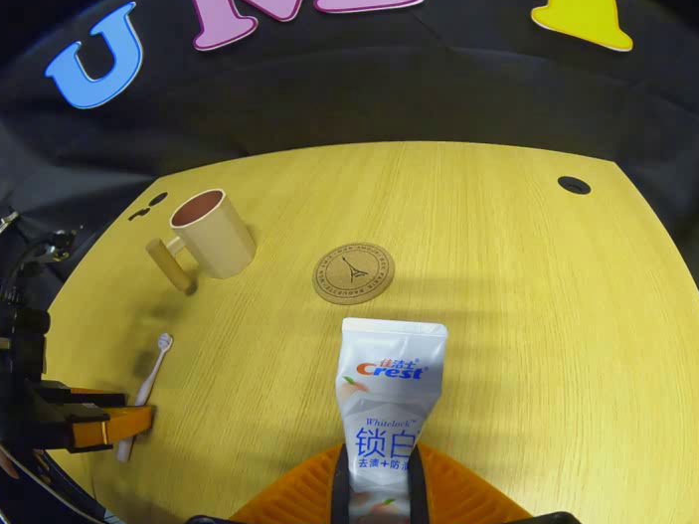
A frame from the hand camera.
- With focus locked on the white printed toothpaste tube at (394, 349), does the white toothbrush at (163, 339) sit in front of the focus or behind the focus?
- behind the focus
- Consider two claims. First: the beige cup at (208, 225) is farther from the lens than the white printed toothpaste tube at (394, 349). Second: the white printed toothpaste tube at (394, 349) is farther from the lens than the beige cup at (208, 225). Which one is correct, the first claim or the second claim?
- the first claim
- Counting the white toothbrush at (163, 339) and the white printed toothpaste tube at (394, 349), how many lie further right in the image than the white printed toothpaste tube at (394, 349): none or one?
- none
- In the image, which direction should the beige cup at (208, 225) be nudged to increase its distance from the white printed toothpaste tube at (394, 349), right or left?
- left
